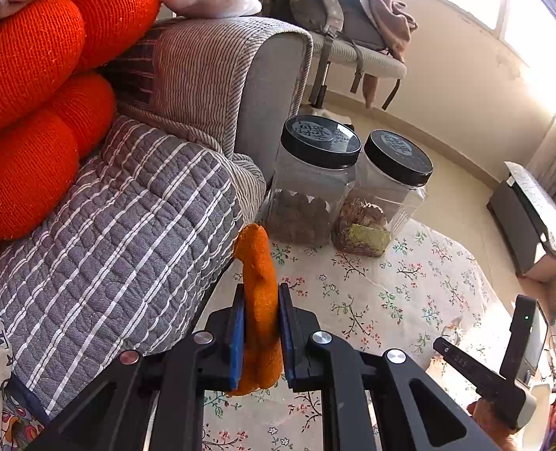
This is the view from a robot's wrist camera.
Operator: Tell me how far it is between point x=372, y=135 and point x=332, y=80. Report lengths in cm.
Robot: Approx. 149.6 cm
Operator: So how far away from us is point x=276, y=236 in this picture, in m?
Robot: Approx. 0.348 m
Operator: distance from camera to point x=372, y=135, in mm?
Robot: Approx. 272 mm
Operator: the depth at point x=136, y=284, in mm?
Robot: Approx. 156 mm
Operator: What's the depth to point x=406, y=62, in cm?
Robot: Approx. 114.5 cm
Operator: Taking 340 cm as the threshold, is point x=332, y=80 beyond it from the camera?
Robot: No
